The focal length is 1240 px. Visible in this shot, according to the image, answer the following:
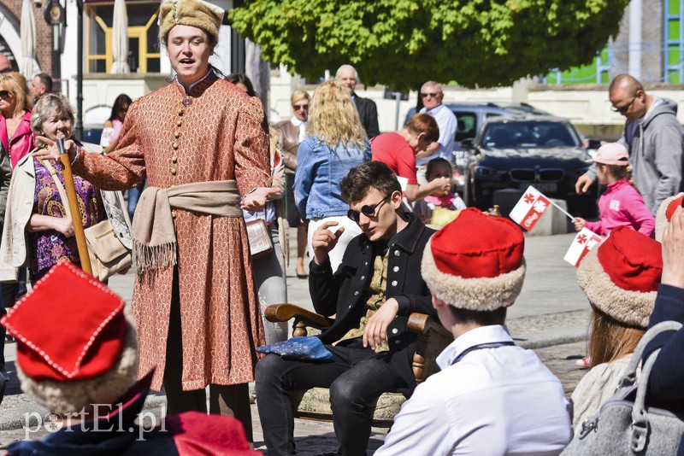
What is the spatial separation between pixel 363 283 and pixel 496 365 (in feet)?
7.36

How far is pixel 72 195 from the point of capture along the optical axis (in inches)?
214

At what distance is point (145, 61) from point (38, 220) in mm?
34598

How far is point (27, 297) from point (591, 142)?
19616 mm

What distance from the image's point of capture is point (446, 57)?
22.6 metres

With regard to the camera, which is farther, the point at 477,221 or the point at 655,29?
the point at 655,29

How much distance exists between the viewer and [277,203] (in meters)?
7.64

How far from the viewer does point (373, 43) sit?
73.3 ft

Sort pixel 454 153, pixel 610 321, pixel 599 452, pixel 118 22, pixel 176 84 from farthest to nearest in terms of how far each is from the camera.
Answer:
pixel 118 22 > pixel 454 153 > pixel 176 84 > pixel 610 321 > pixel 599 452

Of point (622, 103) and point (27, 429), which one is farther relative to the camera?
point (622, 103)

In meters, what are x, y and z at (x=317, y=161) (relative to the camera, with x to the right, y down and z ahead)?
(-0.15, -0.41, 7.59)

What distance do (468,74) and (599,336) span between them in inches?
766

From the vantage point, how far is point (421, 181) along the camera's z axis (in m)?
9.73

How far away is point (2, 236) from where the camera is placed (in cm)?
743

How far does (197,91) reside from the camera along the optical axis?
5.45m

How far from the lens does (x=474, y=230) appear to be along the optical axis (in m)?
3.37

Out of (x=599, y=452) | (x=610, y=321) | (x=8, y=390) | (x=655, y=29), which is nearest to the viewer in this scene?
(x=599, y=452)

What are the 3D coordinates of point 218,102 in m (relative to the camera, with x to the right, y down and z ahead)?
(-0.54, -0.54, 5.39)

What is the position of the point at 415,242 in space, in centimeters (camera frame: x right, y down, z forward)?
(32, 6, 531)

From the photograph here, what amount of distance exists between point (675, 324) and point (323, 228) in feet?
8.71

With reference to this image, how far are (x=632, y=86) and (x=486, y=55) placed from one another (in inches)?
590

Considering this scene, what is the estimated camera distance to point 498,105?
27828 mm

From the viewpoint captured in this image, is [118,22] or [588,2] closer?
[588,2]
